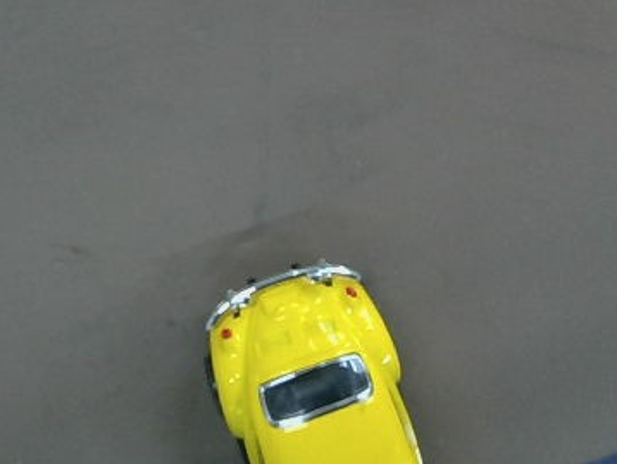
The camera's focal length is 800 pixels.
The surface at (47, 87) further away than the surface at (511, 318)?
no
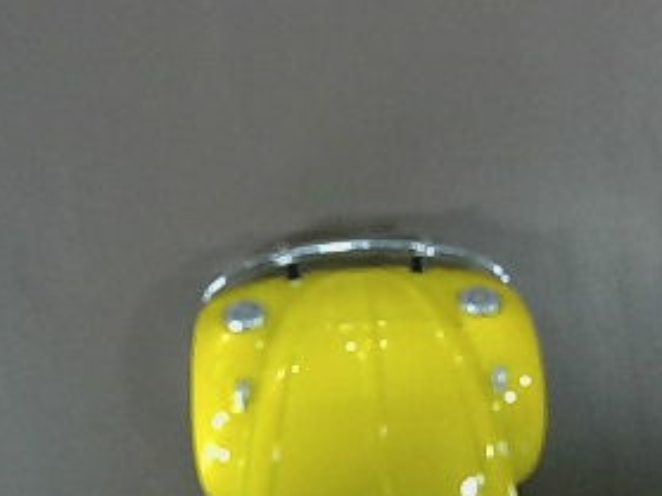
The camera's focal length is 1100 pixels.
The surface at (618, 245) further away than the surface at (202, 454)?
yes
